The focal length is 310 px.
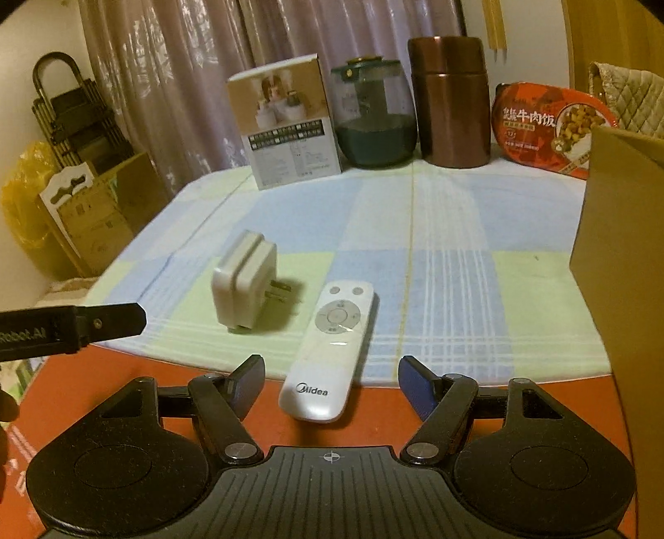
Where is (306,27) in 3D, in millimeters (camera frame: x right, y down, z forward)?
(-99, -1071, 947)

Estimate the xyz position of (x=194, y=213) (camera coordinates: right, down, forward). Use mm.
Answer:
(-216, -118, 456)

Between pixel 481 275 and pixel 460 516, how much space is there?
228 mm

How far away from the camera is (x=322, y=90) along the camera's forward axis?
1.183ft

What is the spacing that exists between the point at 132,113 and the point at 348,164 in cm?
161.6

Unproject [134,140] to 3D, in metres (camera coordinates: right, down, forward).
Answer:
(-1.147, -0.863, 1.410)

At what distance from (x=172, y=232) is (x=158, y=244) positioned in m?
0.029

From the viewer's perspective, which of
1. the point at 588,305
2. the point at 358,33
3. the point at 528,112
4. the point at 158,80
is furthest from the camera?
the point at 158,80

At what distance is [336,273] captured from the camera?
275mm

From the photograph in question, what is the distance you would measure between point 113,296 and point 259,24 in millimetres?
1209

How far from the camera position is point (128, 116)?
1.303 metres

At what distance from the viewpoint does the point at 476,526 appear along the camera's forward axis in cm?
3.5

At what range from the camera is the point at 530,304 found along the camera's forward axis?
20.1cm

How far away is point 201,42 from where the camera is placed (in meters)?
1.009

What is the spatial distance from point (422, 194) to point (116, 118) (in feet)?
6.245

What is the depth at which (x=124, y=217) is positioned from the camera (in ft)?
2.874

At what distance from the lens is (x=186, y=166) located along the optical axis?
4.851 ft

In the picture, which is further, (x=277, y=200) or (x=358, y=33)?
(x=358, y=33)

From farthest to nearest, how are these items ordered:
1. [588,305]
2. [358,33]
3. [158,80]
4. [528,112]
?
[158,80] > [358,33] > [528,112] > [588,305]

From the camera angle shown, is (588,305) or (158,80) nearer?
(588,305)

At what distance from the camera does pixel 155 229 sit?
1.480 ft

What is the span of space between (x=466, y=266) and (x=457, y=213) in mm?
89
